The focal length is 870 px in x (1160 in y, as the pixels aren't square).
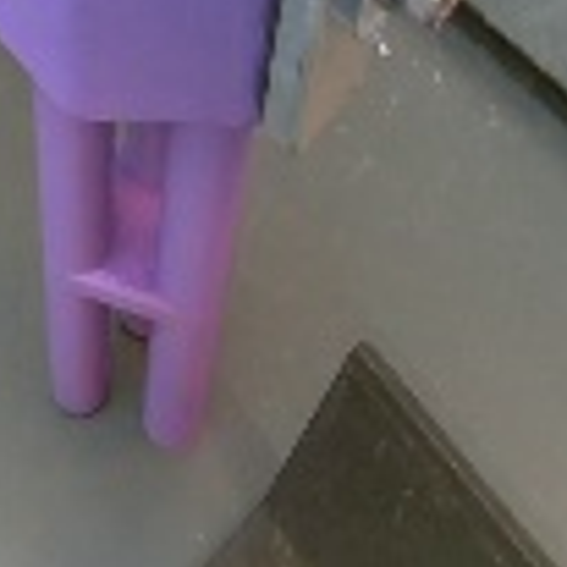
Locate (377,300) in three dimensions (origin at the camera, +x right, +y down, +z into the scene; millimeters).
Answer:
(26, 3, 263)

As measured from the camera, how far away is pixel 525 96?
306 mm

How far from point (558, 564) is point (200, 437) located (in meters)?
0.092

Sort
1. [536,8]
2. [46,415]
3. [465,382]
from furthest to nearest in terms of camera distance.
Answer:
[536,8], [465,382], [46,415]

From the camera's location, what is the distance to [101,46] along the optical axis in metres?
0.145

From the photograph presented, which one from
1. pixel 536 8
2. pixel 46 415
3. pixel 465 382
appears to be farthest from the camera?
pixel 536 8

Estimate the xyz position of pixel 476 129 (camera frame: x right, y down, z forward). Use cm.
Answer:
(6.2, -3.9, 29.7)

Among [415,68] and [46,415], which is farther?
[415,68]

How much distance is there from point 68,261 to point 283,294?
0.255 feet

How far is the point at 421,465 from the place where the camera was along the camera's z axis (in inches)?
8.11

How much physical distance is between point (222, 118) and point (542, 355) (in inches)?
5.43

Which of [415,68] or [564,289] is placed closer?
[564,289]

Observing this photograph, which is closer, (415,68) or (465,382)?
(465,382)

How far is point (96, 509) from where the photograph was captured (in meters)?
0.224

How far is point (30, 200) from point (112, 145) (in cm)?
8.1

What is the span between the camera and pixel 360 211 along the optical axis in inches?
10.87

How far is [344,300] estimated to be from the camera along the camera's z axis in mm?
261

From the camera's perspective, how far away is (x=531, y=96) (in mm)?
306

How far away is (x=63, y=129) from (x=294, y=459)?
8.6 centimetres

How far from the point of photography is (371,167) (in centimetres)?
28.4

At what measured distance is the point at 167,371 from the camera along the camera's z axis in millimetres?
212

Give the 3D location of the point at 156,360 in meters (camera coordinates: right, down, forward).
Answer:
(-0.031, 0.014, 0.212)

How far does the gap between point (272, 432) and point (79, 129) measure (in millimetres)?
92
